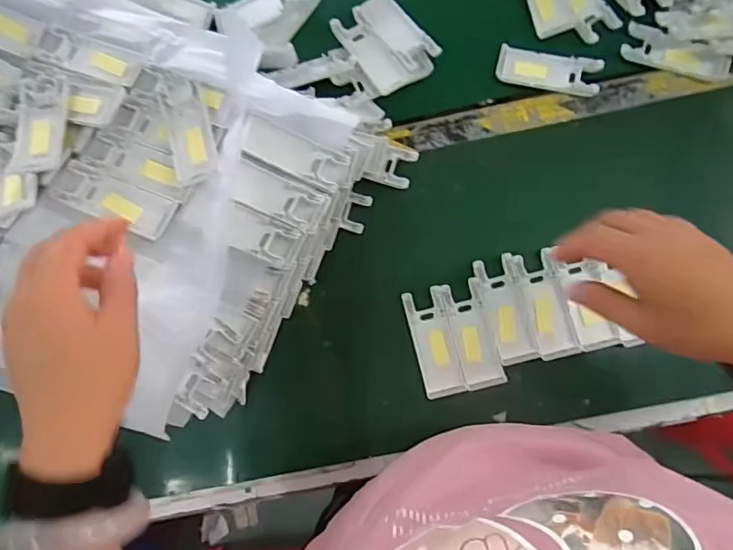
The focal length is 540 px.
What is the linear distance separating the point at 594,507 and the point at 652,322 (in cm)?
15.0

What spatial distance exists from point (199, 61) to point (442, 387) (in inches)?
15.76

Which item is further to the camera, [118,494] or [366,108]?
[366,108]

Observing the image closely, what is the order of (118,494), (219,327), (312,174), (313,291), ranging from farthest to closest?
(313,291), (312,174), (219,327), (118,494)

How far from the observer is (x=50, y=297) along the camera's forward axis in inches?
11.41

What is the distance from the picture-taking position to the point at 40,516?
27.0 cm

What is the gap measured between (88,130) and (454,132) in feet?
1.182

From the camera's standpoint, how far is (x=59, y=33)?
1.726 ft

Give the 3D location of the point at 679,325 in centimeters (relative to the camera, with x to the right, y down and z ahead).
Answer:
(18.8, 3.0, 32.2)

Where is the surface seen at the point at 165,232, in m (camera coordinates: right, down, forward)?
(-0.176, -0.037, 0.468)

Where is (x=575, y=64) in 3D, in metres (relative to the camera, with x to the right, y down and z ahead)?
(0.224, -0.225, 0.573)

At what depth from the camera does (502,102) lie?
58.9 cm

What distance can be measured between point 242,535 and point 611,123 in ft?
3.954

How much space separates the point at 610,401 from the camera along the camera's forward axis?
0.542 meters

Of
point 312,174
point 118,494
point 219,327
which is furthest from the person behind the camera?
point 312,174

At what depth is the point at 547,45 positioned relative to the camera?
588 millimetres

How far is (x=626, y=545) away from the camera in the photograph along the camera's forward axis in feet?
0.680

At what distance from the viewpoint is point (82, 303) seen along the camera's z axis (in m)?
0.290

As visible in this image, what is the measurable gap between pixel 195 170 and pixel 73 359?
233 mm

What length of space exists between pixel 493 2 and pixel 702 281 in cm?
41.3

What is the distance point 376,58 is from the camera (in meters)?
0.587

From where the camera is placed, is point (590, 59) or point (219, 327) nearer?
point (219, 327)

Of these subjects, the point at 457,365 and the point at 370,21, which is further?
the point at 370,21
